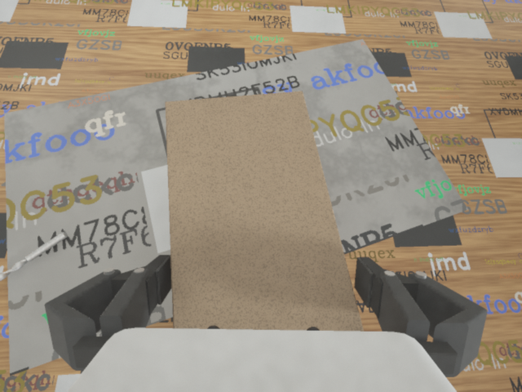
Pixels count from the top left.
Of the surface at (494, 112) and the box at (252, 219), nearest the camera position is the box at (252, 219).
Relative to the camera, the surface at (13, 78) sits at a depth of 228 mm.
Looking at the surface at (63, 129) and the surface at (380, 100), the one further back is the surface at (380, 100).
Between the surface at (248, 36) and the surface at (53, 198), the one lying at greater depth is the surface at (248, 36).
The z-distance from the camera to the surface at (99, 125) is 216 mm.
